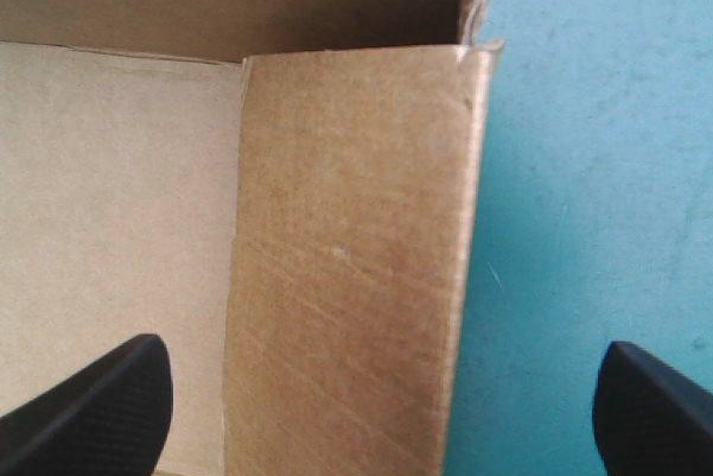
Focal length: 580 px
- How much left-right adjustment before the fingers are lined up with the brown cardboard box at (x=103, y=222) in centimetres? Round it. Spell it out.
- left twelve centimetres
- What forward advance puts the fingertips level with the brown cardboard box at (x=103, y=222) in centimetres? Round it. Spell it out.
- thirteen centimetres
